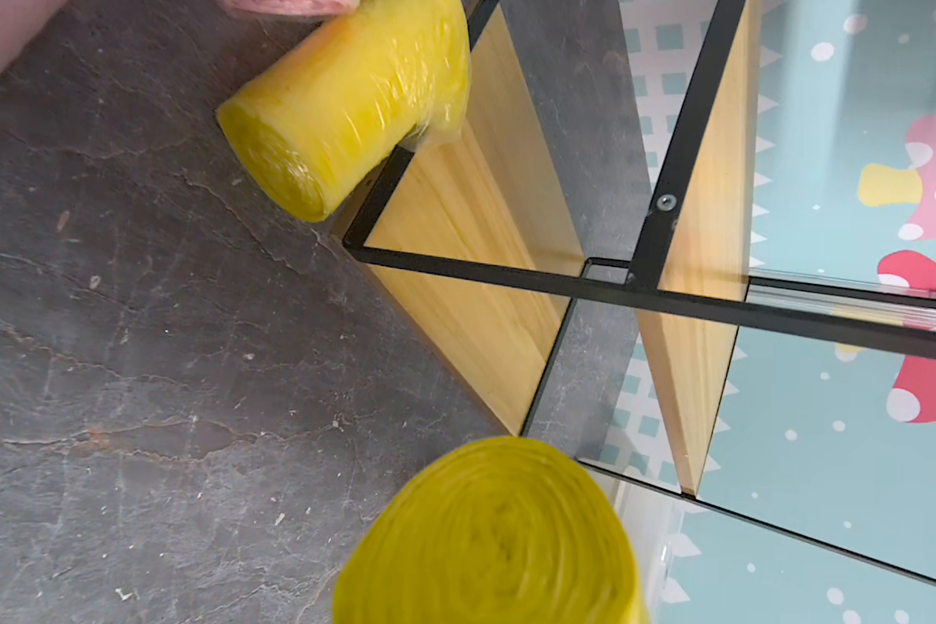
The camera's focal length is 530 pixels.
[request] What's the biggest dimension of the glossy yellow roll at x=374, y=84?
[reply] 12.8 cm
